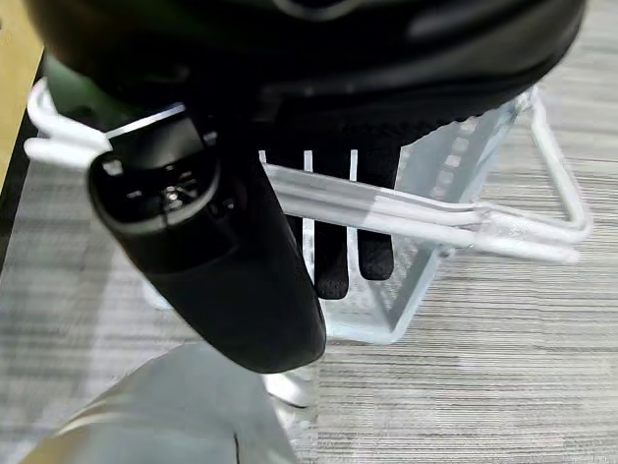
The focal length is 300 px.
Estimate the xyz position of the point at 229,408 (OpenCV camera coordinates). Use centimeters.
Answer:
(-6.2, 13.7, 22.5)

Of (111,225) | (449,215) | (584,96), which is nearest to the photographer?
(111,225)

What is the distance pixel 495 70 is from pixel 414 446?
0.674 metres

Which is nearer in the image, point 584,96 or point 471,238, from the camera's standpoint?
point 471,238

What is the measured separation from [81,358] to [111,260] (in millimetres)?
196

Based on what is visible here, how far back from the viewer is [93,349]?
57.0 cm

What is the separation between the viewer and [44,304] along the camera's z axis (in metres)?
0.590

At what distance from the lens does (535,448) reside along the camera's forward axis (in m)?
0.553

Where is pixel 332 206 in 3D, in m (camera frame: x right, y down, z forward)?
(0.008, -0.009, 0.105)

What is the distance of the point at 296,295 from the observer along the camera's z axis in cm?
8.4

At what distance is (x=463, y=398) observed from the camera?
57.7 centimetres

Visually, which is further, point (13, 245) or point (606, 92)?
point (606, 92)

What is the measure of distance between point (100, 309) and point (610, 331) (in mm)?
1084

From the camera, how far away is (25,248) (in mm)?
622

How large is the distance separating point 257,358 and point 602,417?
33.43 inches

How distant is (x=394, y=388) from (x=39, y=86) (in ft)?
2.130

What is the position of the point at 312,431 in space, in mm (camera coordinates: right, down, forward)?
(7, 374, 544)

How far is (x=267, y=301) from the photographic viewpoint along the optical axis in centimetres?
7.7

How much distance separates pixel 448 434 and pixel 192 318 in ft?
2.213

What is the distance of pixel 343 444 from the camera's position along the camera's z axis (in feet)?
1.770

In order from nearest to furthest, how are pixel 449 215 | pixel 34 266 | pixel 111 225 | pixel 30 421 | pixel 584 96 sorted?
pixel 111 225 → pixel 449 215 → pixel 30 421 → pixel 34 266 → pixel 584 96

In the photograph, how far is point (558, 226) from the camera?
0.370ft

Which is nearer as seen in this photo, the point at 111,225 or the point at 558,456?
the point at 111,225
